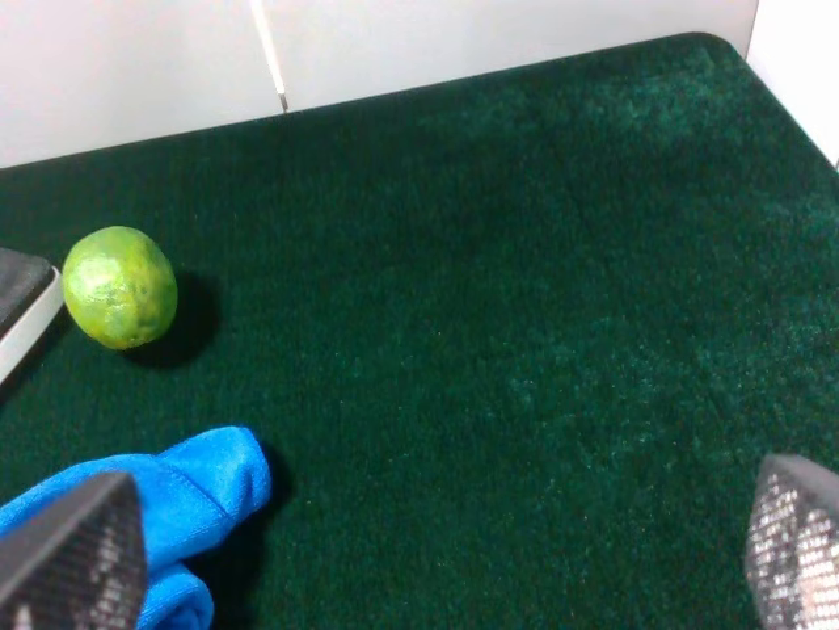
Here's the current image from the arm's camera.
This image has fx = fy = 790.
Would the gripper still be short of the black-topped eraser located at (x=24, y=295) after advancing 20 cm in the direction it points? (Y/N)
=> Y
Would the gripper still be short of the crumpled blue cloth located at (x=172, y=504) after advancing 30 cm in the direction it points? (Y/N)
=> N
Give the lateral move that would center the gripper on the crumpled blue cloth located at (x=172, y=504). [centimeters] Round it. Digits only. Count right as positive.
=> -10
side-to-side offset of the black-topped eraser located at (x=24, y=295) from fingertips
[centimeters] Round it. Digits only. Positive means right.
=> -22
